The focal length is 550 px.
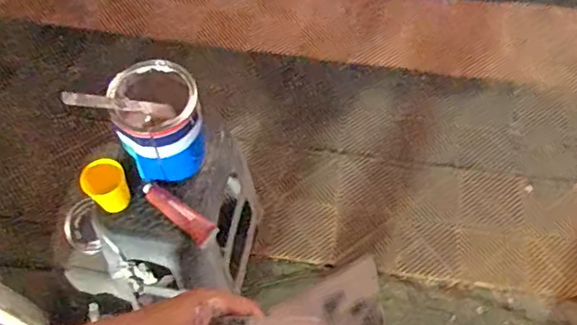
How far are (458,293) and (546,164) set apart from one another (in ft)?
1.953

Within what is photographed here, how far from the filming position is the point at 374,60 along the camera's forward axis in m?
2.207

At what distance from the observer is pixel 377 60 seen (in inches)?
86.97

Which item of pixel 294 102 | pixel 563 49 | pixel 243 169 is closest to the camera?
pixel 243 169

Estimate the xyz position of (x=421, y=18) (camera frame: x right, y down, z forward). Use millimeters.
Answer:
(549, -595, 2272)

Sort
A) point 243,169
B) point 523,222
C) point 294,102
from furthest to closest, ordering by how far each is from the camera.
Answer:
1. point 294,102
2. point 523,222
3. point 243,169

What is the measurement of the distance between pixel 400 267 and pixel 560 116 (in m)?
0.884

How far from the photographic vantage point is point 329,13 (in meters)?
2.313

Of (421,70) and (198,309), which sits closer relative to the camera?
(198,309)

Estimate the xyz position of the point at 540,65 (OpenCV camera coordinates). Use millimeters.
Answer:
(987, -380, 2155)

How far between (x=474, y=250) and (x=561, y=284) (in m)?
0.275

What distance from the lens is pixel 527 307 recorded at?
1654 millimetres

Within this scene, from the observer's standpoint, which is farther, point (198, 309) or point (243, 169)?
point (243, 169)

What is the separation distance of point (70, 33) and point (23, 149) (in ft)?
1.857

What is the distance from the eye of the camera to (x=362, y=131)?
2027 millimetres

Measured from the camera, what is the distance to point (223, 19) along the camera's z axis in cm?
215.2

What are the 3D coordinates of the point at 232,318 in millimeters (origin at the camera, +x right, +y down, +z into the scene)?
(-53, 148, 522)

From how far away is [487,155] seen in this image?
1934 mm

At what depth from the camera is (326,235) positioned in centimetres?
176.5

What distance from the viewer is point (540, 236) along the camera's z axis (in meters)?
1.786

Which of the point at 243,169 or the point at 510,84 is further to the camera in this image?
the point at 510,84

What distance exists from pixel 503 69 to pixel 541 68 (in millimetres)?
159

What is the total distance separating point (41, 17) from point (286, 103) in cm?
101.8
